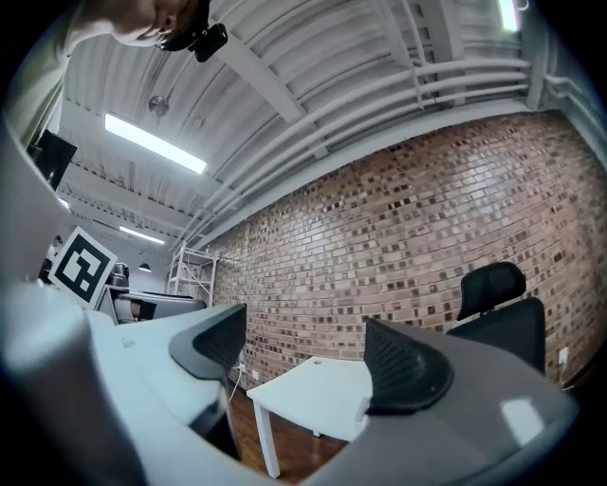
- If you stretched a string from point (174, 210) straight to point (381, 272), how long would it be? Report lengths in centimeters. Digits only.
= 379.7
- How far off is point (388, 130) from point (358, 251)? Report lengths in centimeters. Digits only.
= 120.6
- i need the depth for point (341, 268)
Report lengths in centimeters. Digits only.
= 98.6
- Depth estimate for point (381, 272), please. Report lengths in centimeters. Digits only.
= 82.2
